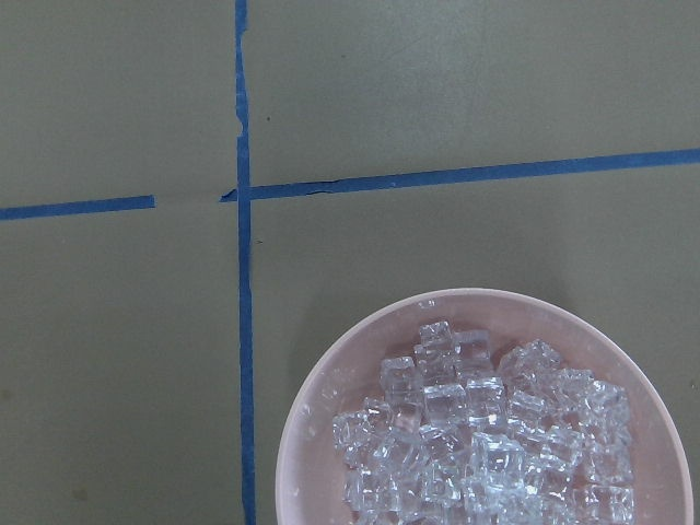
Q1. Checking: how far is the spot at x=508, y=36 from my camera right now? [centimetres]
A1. about 37.8 cm

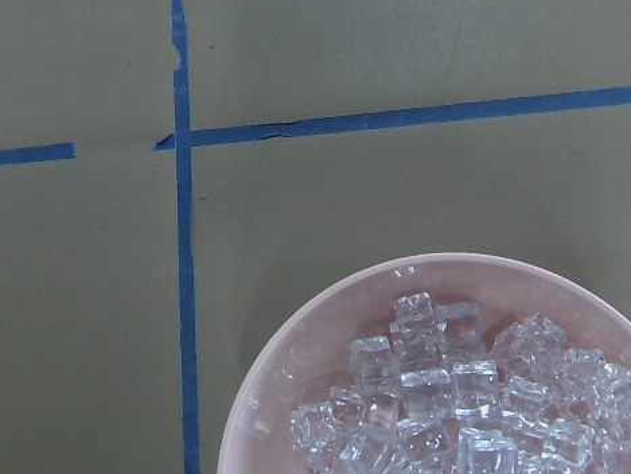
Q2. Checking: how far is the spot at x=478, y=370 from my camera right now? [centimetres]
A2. about 31.7 cm

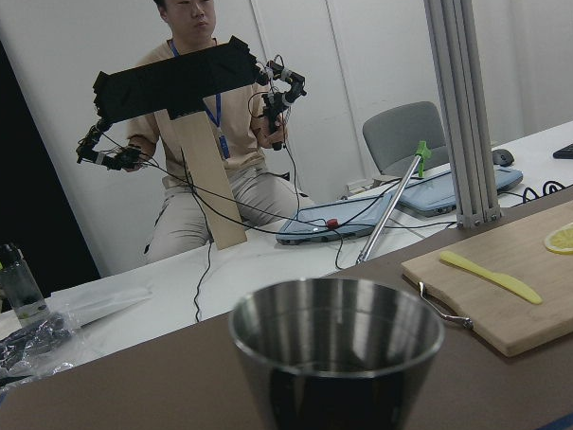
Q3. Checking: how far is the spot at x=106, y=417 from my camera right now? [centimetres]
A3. about 52.9 cm

